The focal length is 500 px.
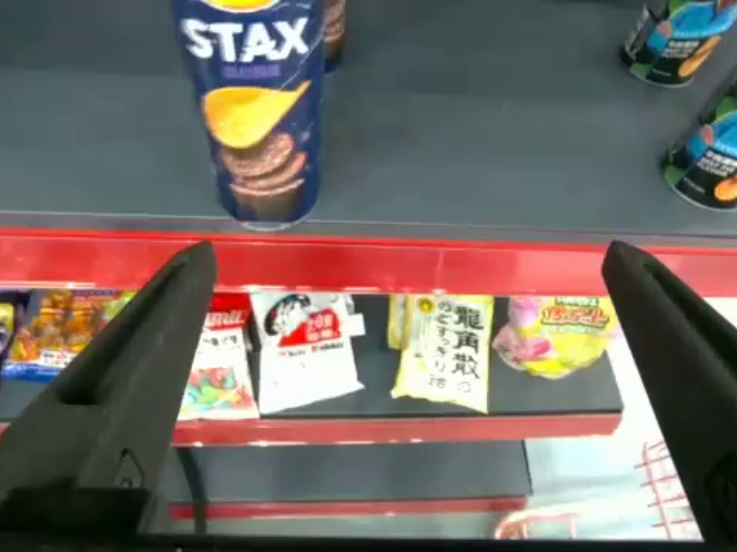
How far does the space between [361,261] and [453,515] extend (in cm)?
94.2

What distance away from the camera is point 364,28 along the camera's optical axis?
18.05 inches

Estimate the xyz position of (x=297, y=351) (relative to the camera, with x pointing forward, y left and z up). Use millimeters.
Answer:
(697, 97, -105)

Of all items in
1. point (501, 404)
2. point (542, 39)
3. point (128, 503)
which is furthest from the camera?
point (501, 404)

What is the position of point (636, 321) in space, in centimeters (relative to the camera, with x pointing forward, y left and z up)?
(10.6, -5.6, -1.0)

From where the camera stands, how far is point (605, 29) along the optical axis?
500mm

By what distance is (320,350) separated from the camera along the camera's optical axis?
2.301 ft

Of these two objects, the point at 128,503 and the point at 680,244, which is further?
the point at 680,244

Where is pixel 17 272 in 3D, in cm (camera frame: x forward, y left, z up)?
(32.0, 22.0, 0.2)

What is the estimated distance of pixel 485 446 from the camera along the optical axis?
3.496 feet

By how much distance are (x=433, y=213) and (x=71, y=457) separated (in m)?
0.293

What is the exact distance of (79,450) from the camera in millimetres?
68

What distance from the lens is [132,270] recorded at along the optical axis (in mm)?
325

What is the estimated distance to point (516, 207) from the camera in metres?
0.351

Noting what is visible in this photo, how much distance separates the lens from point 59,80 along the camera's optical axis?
38.4cm

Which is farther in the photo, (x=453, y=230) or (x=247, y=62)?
(x=453, y=230)

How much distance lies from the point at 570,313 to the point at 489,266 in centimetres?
35.6

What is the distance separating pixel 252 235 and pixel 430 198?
121mm

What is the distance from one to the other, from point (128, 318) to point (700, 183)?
0.395 m

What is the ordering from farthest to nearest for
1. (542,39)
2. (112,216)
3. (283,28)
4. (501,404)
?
(501,404), (542,39), (112,216), (283,28)

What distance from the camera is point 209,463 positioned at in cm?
102.3

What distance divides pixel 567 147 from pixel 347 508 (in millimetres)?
871

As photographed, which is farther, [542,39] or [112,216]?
[542,39]
